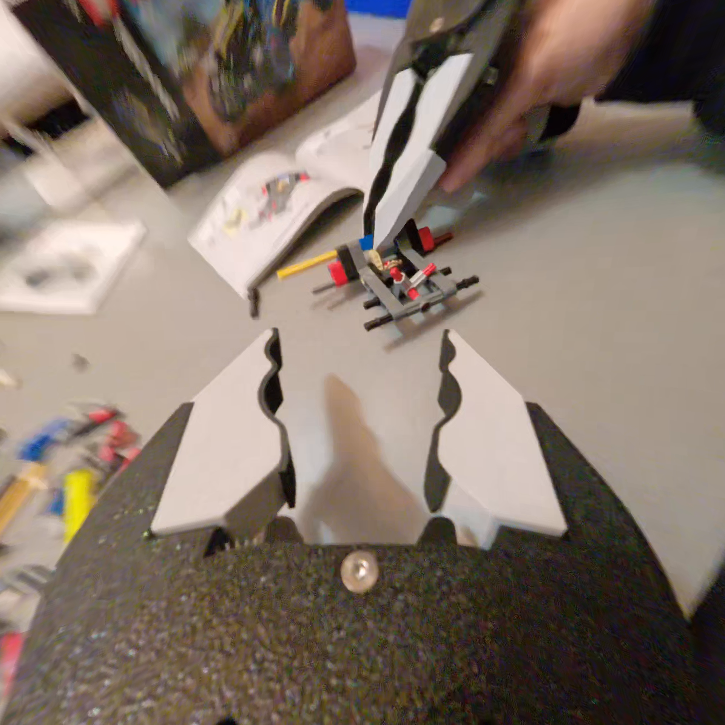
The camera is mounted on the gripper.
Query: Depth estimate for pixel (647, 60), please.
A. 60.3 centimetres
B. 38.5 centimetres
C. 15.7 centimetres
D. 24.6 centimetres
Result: C
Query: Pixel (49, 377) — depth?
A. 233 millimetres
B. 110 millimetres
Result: A
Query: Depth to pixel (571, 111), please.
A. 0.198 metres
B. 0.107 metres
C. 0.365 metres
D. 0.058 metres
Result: A
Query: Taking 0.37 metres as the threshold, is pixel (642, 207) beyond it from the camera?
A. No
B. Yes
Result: A
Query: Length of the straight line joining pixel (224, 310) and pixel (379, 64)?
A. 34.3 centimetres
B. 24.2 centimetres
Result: A
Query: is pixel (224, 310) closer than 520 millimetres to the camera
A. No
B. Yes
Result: B
